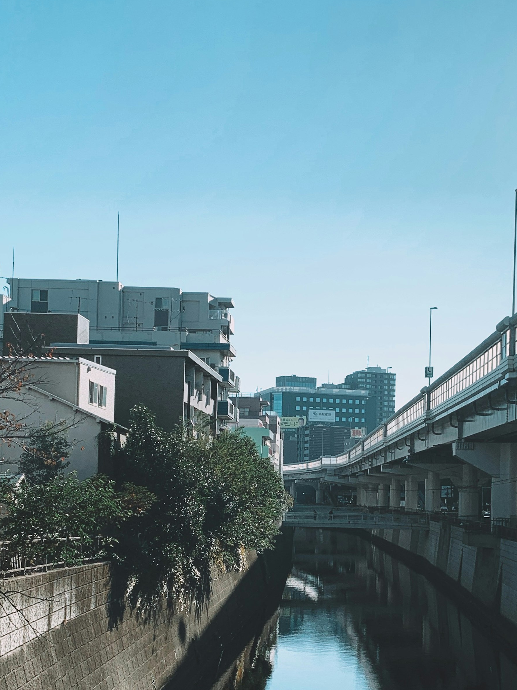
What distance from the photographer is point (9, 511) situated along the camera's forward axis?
2535 centimetres

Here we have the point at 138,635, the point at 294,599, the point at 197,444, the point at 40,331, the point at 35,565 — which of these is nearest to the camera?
the point at 35,565

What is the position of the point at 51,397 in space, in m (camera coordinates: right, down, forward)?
(-7.81, 2.07, 36.93)

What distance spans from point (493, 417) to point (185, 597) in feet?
65.8

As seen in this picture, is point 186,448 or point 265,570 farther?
point 265,570

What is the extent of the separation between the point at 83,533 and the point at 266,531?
2402 centimetres

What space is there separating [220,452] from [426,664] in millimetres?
13922

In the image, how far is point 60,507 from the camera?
23717 mm

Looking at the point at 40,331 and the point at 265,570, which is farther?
the point at 265,570

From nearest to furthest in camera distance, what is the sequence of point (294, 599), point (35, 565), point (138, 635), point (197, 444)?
point (35, 565)
point (138, 635)
point (197, 444)
point (294, 599)

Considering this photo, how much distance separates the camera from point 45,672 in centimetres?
2127

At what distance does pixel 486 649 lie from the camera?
150 ft

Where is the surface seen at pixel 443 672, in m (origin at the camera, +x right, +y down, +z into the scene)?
(8.16, 14.41, 40.83)

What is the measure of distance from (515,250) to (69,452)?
101ft

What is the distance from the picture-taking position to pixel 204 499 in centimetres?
3479

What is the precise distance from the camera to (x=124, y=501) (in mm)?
30674

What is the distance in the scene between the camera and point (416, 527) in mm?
71520

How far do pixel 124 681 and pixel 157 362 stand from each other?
89.1 ft

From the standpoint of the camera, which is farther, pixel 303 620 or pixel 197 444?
pixel 303 620

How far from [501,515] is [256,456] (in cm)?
1556

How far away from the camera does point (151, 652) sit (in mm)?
31660

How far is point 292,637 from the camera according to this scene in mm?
50734

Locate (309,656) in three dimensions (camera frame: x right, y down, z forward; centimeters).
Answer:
(244, 1499, 4491)
